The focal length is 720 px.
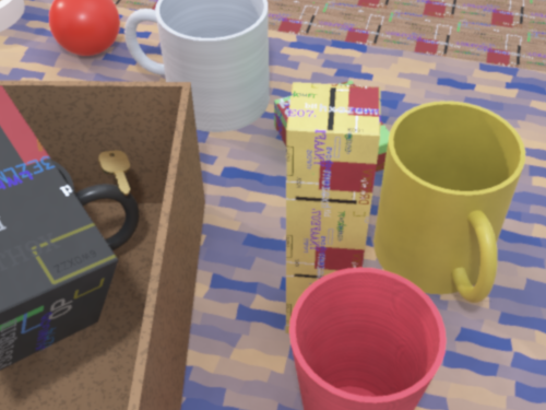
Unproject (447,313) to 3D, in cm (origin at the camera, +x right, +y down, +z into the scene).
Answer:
(12.1, 7.5, 50.5)

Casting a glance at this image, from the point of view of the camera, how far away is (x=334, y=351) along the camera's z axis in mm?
436

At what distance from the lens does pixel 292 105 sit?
36.6 cm

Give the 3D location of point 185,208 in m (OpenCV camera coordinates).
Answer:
(-0.056, 0.002, 0.465)

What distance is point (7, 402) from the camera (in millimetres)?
458

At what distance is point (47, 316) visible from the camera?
35.9 centimetres

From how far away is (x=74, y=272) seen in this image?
0.34 m

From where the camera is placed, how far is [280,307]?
51.0cm

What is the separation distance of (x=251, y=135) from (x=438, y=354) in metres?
0.32

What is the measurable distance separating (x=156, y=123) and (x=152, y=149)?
0.086ft

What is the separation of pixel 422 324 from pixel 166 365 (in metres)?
0.14

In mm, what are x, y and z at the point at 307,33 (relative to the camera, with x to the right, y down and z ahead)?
(102, -509, 2150)

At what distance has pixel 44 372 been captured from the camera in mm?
472

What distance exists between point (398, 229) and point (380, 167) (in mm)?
116

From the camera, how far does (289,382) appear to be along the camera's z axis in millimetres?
472

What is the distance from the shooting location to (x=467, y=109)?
0.49 m
